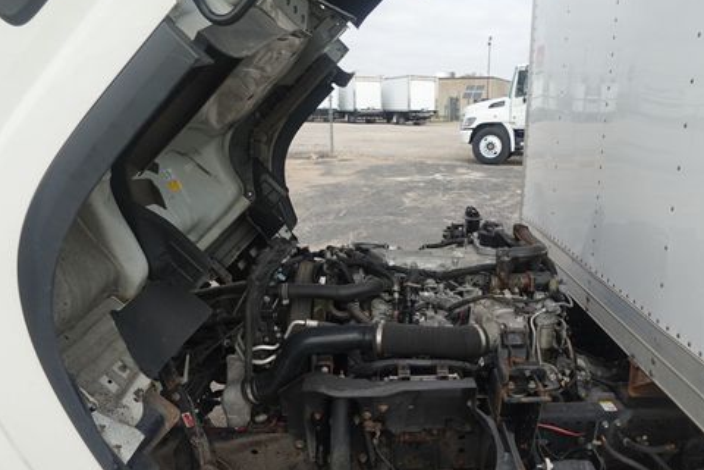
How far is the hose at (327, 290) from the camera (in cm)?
181.2
